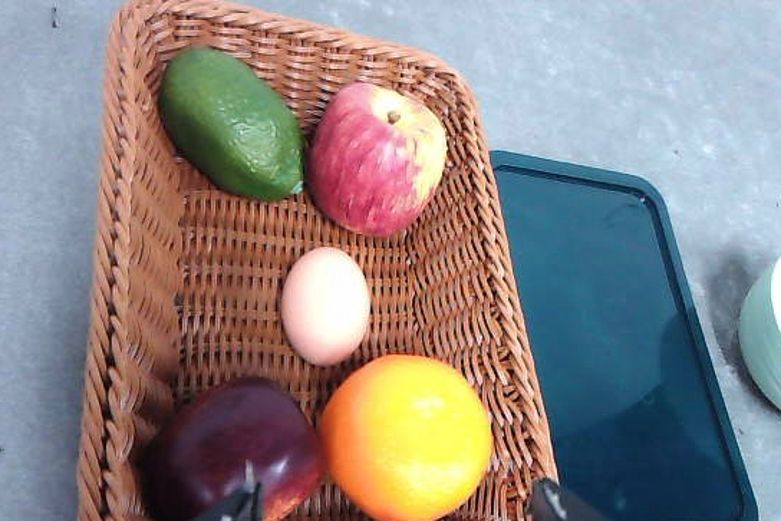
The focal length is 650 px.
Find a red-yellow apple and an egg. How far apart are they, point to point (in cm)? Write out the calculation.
Red-yellow apple: pixel (378, 160), depth ≈ 32.0 cm
Egg: pixel (325, 304), depth ≈ 30.8 cm
Gap across the image ≈ 7.6 cm
Depth gap = 32.0 - 30.8 = 1.2 cm
Total distance = √(gap across the image² + depth gap²) = √(7.6² + 1.2²) = 7.7 cm
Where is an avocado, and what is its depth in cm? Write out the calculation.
Pixel: (230, 125)
Edges: (198, 167), (269, 88)
Size in pixels = √((269 - 198)² + (167 - 88)²) = 106 px
Real size ≈ 5.4 cm
Depth = focal length · real size / size in pixels = 650 · 5.4 / 106 = 33.1 cm
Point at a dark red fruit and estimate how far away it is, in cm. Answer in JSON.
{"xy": [230, 449], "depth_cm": 24.2}
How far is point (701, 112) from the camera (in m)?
0.590
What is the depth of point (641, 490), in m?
0.393
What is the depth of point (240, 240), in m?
0.348
